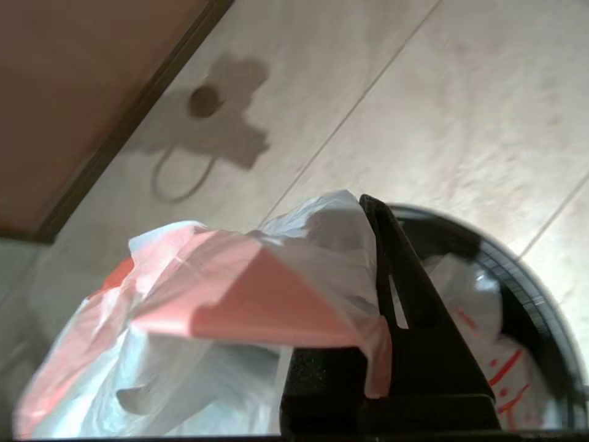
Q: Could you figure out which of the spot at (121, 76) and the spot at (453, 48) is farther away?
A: The spot at (121, 76).
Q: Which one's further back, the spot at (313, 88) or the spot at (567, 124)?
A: The spot at (313, 88).
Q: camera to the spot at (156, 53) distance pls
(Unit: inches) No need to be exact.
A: Around 27 inches.
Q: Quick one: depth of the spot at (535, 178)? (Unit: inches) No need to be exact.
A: Around 19 inches.
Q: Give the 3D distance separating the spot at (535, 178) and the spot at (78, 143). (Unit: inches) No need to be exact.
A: Around 27 inches.
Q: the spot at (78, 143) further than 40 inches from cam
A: No.
